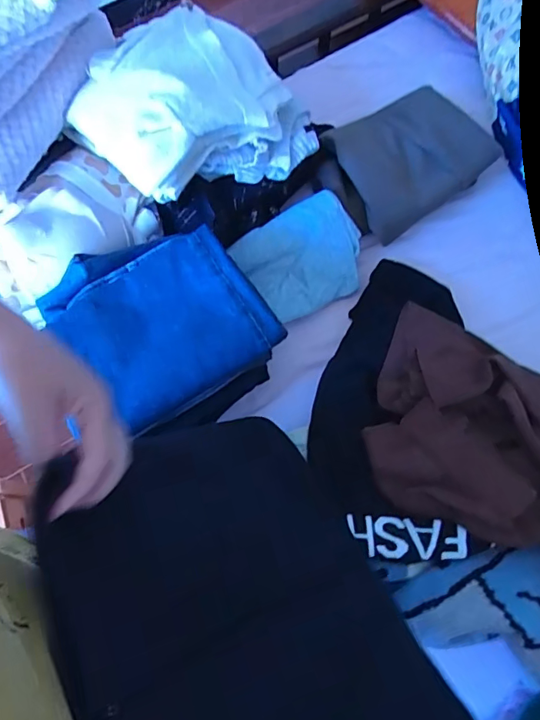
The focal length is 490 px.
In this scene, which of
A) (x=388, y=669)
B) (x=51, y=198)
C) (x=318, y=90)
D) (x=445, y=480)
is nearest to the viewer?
(x=388, y=669)

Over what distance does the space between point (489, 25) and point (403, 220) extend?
14.15 inches

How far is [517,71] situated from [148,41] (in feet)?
1.84

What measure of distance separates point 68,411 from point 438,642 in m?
0.50

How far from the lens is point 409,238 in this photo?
78.1 centimetres

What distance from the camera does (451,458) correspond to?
55.8 cm

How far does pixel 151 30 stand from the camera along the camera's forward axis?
2.091 feet

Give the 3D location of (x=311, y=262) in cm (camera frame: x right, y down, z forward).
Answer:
(6.2, -14.7, 73.5)

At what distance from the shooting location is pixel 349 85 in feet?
3.01

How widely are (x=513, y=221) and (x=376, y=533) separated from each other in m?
0.57

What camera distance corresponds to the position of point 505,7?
0.80m

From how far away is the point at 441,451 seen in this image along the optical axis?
0.56 meters

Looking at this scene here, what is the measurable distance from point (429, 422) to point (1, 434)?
122.0 cm

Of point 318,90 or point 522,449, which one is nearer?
point 522,449

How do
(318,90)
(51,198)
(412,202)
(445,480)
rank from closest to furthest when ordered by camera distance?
(445,480) < (51,198) < (412,202) < (318,90)

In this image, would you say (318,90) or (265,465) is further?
(318,90)

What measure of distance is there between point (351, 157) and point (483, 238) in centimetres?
25.6

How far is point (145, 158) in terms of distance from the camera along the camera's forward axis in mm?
584

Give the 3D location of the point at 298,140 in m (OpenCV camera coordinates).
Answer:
(0.041, -0.309, 0.687)

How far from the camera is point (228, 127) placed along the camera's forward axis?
2.007 feet

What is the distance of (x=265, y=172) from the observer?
0.69 m

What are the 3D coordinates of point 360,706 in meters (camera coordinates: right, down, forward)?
(0.080, 0.306, 0.430)
